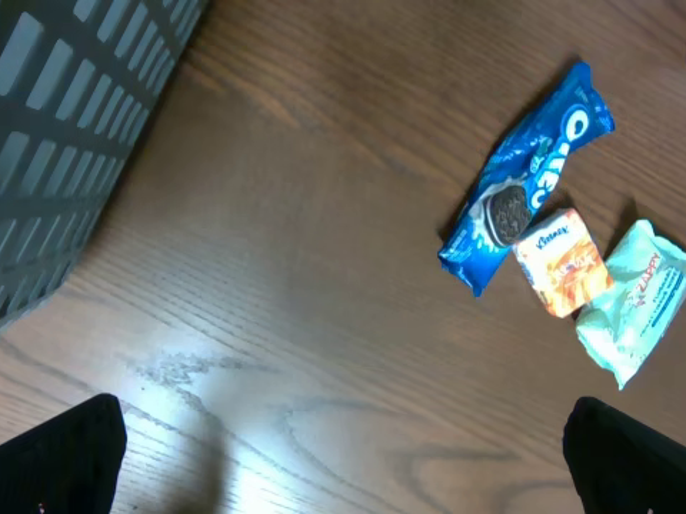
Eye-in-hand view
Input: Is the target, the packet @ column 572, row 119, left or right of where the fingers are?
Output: Right.
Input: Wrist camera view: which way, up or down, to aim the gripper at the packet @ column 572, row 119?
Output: Up.
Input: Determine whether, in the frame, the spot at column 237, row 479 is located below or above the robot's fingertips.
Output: Below.
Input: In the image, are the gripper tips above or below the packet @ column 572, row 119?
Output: Below.
